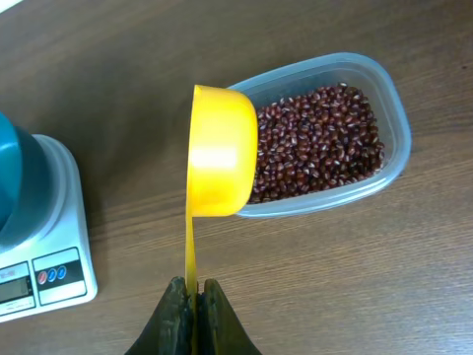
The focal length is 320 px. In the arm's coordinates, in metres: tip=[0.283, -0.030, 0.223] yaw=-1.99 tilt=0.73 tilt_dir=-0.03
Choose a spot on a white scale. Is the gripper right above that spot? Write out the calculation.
White scale: at (38, 276)
Where the gripper would land: (277, 266)
Offset right in the image ≈ -0.273 m
Offset up in the image ≈ -0.018 m
Image right, in the arm's axes = (cos(yaw), sin(yaw)) = (cos(-1.99), sin(-1.99)) = (-0.407, -0.913)
Image up, in the arm's axes = (-sin(yaw), cos(yaw)) = (0.913, -0.407)
Move = offset right * image right + offset up * image up = -0.273 * (-0.407, -0.913) + (-0.018) * (0.913, -0.407) = (0.095, 0.257) m
Goal = tip + move = (0.283, -0.030) + (0.095, 0.257) = (0.378, 0.227) m
Length of the move = sqrt(0.095^2 + 0.257^2) = 0.274 m
Lined up (within 0.02 m)? 0.274 >= 0.02, so no
